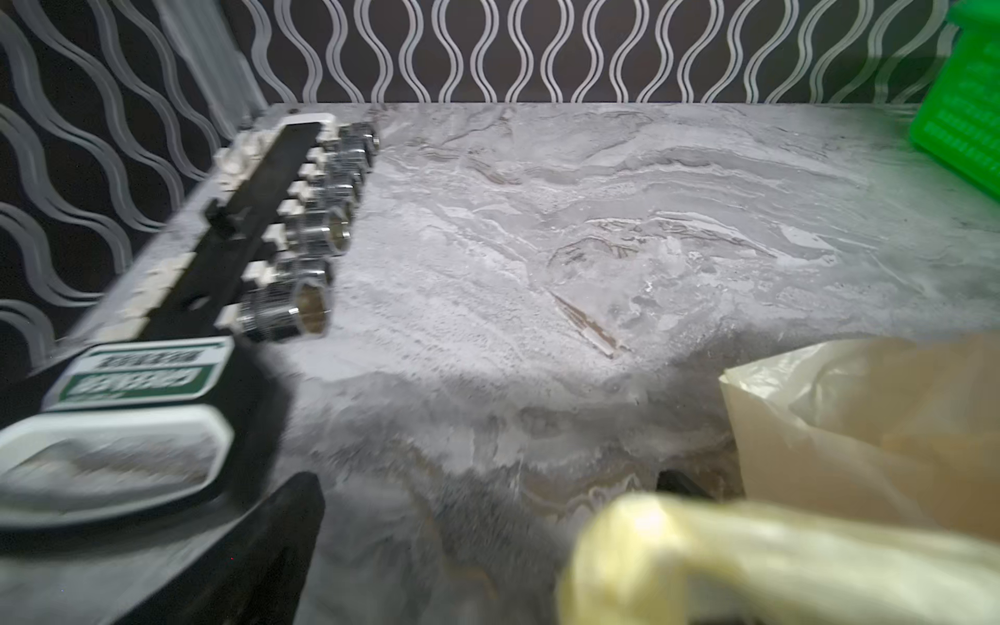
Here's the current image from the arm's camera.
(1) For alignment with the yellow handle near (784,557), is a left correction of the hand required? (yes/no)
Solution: No.
